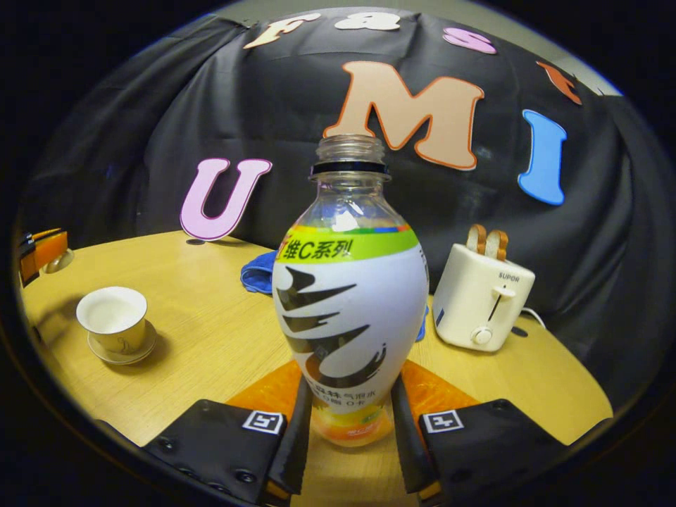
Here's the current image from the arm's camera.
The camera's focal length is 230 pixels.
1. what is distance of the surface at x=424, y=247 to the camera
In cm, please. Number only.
51.2
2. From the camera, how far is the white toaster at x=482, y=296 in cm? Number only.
26.2
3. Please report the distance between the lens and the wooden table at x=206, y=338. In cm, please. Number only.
22.1
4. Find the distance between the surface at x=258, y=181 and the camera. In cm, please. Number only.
61.4
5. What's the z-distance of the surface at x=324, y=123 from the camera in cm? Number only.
51.0
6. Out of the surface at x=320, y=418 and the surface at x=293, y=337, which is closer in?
surface at x=293, y=337
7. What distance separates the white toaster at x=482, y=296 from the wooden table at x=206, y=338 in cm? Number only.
36.2
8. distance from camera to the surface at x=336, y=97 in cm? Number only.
48.1
